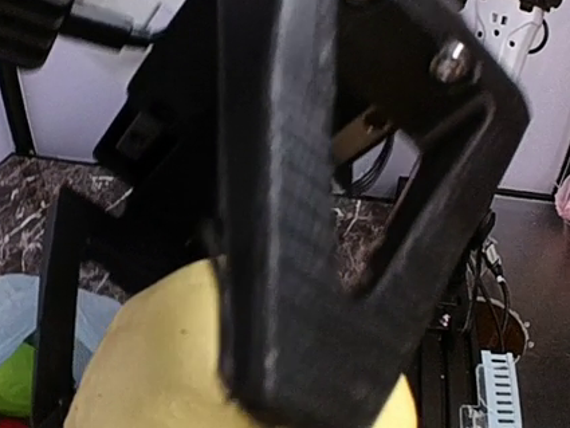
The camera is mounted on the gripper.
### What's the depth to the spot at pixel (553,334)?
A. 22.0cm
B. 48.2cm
B.

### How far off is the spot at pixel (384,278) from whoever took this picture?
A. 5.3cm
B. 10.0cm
A.

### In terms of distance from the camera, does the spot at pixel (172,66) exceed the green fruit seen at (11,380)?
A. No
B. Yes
A.

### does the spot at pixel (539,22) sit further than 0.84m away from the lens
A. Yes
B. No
B.

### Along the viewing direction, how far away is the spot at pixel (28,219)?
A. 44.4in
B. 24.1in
B.

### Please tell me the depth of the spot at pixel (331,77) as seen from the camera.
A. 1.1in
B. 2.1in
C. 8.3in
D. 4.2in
B.

